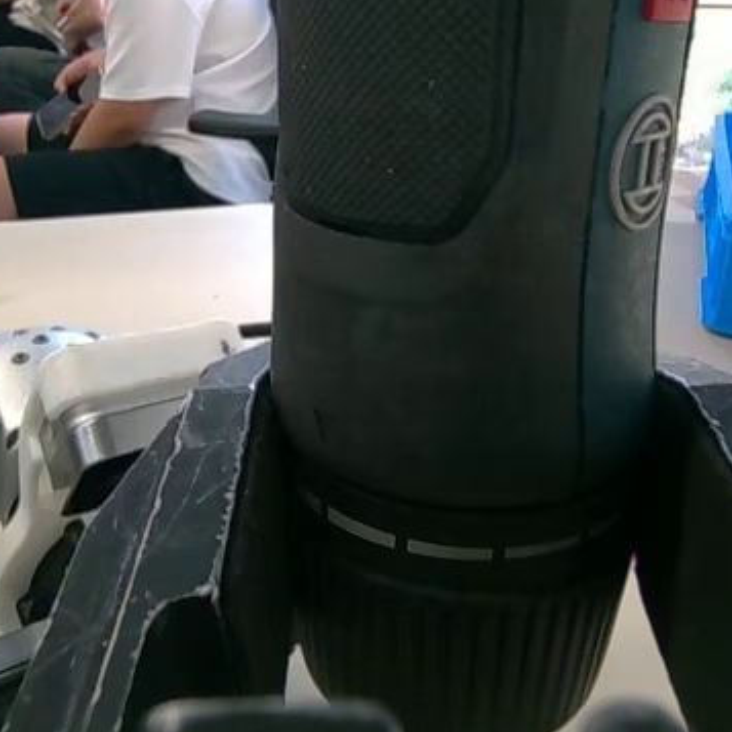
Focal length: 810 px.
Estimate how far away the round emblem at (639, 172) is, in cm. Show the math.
Actual size ≈ 1.0 cm
Endpoints: (633, 228), (649, 100)
Size in the image = √((649 − 633)² + (228 − 100)²) = 129 px
Depth = focal length × actual size / size in the image = 810 × 1.0 / 129 = 6.3 cm
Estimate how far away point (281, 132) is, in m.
0.070
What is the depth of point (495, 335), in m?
0.065
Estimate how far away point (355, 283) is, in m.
0.066
